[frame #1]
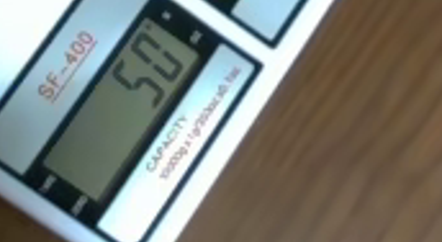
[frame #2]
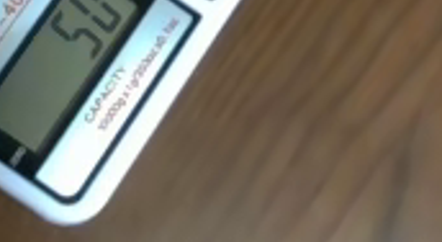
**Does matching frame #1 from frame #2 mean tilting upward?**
yes

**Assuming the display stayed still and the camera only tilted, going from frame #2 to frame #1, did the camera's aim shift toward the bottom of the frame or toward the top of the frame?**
toward the top of the frame

